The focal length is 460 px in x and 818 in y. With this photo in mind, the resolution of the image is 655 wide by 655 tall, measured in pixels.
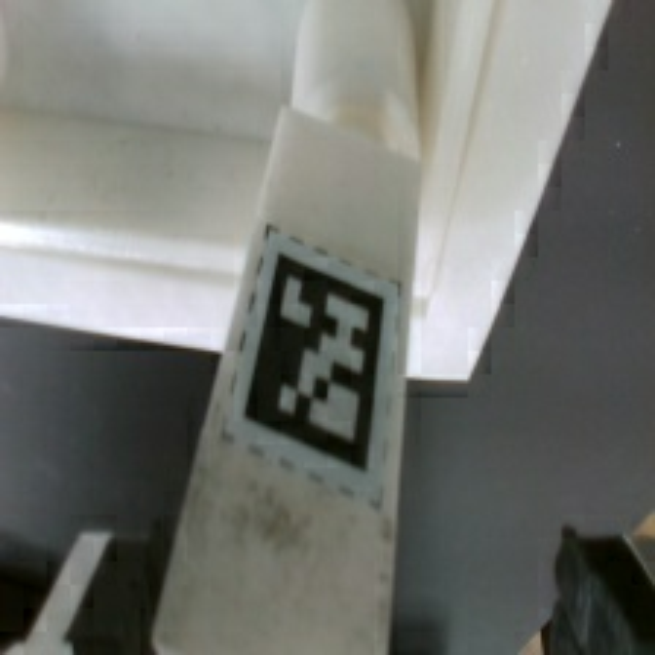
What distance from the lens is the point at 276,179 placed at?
0.304 feet

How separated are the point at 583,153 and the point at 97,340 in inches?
7.76

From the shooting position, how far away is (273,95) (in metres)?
0.138

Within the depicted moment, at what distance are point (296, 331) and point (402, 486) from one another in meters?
0.190

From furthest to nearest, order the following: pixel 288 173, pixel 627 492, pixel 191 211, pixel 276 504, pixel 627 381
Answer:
1. pixel 627 492
2. pixel 627 381
3. pixel 191 211
4. pixel 288 173
5. pixel 276 504

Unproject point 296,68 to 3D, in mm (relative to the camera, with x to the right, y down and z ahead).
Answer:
(-9, -38, 123)

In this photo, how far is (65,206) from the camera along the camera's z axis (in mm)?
133

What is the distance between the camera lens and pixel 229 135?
0.480 ft

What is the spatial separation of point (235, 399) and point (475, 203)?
0.232ft

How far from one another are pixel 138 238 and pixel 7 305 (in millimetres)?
51

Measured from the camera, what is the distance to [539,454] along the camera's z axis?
0.766ft

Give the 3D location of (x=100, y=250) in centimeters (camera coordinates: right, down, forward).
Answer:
(-6.7, -1.2, 13.5)

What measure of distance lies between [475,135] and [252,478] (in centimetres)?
7.0

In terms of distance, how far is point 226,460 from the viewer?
7.2 cm

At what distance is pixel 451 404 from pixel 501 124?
122mm

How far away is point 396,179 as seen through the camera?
97mm

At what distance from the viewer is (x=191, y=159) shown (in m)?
0.143

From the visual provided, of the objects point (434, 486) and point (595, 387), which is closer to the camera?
point (595, 387)

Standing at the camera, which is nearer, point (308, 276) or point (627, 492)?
point (308, 276)

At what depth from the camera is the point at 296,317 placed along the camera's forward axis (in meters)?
0.083

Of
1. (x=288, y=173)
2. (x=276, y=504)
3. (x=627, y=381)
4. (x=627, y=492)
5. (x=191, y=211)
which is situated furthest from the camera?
(x=627, y=492)

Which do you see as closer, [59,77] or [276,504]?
[276,504]

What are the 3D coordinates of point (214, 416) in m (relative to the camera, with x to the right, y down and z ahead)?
(-0.019, 0.009, 0.075)
